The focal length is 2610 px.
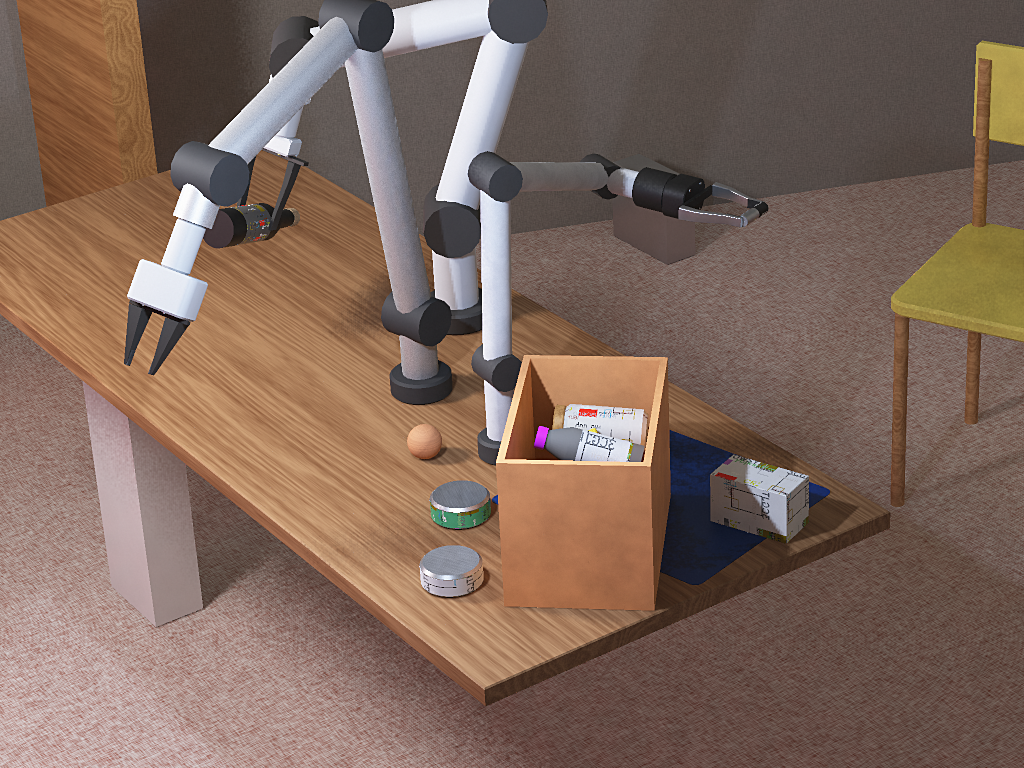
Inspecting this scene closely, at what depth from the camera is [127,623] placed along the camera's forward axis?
500.6 cm

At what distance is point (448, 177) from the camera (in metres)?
4.084

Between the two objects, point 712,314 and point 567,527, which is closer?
point 567,527

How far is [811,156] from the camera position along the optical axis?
6.582 m

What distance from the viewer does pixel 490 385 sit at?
3755mm

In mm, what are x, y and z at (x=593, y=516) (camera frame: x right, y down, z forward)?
(106, 172, 3386)

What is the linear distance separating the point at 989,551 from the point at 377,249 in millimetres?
1424

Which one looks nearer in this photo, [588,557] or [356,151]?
[588,557]

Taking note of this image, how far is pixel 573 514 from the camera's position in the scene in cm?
338.9

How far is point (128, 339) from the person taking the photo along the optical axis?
3.548 meters

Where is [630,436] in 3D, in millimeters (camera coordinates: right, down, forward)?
(161, 71, 3553)

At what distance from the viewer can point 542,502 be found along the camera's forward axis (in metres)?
3.386

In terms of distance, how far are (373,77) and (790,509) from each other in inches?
33.31

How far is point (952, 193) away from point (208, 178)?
3436 millimetres

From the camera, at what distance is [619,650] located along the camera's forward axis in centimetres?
484.5

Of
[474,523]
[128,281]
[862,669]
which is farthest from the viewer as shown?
[862,669]

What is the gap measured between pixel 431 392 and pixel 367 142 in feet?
1.396

